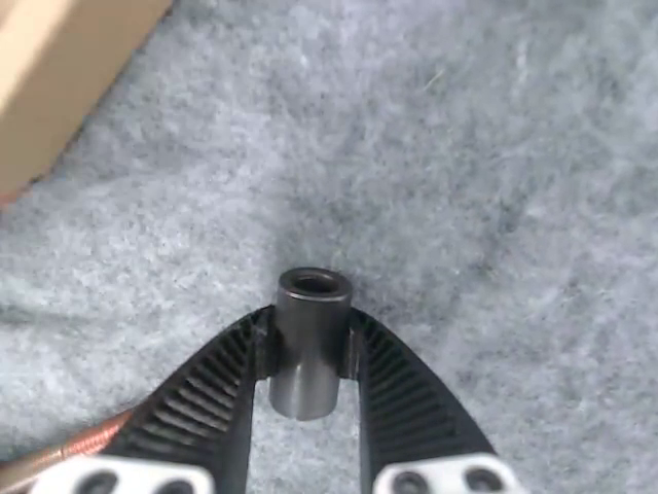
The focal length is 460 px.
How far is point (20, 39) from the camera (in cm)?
6.5
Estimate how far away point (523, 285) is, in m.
0.122
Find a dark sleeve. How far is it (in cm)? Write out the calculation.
Position in the image: (311, 340)
Opposite edges: (304, 268), (311, 419)
Size in pixels = sqrt((311 - 304)^2 + (419 - 268)^2) = 151 px
Real size ≈ 3.8 cm
Distance = focal length * real size / size in pixels = 460 * 3.8 / 151 = 11.6 cm
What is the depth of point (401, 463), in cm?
7.9
